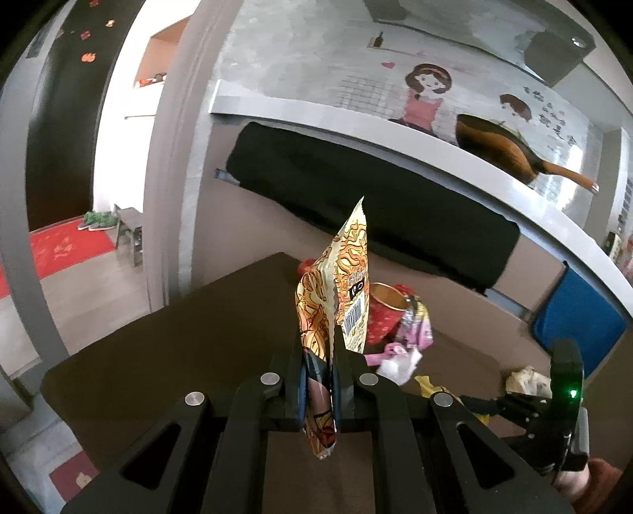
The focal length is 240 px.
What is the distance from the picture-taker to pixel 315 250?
540 millimetres

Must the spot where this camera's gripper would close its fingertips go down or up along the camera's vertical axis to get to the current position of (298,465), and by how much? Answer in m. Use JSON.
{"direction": "down", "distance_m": 0.150}

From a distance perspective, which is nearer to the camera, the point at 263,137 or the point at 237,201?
the point at 263,137

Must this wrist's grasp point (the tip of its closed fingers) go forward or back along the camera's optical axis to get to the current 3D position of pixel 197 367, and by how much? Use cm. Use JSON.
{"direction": "forward", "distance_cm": 10.1}

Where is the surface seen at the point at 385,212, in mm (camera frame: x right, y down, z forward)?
(125, -99, 425)

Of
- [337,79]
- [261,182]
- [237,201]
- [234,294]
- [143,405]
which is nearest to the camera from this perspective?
[143,405]

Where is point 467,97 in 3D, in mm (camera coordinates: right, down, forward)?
(615, -693, 671)

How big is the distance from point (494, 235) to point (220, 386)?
0.49 m

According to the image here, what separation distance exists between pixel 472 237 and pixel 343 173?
0.27m

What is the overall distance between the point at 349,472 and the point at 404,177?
0.45m

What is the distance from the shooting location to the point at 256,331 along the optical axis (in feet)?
1.04

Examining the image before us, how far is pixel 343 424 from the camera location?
62 mm

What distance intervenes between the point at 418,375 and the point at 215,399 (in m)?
0.35

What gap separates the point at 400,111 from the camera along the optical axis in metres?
0.82

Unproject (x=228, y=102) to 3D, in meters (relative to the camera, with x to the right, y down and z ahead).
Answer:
(-0.227, -0.423, 0.495)

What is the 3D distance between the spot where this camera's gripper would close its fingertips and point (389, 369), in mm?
209

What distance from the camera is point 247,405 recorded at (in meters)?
0.06

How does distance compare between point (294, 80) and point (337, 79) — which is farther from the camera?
point (337, 79)

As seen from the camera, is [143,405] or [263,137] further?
[263,137]

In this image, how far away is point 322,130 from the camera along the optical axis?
1.455ft

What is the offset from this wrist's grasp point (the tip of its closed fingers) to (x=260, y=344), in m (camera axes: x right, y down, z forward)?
(-0.073, 0.066, 0.167)

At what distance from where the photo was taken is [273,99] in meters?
0.45

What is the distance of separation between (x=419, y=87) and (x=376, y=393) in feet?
3.66

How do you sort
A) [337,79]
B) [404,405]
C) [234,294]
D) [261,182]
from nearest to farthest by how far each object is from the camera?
1. [404,405]
2. [234,294]
3. [261,182]
4. [337,79]

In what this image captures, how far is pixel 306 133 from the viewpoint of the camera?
1.548 feet

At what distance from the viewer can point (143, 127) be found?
3.105ft

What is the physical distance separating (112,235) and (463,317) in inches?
71.44
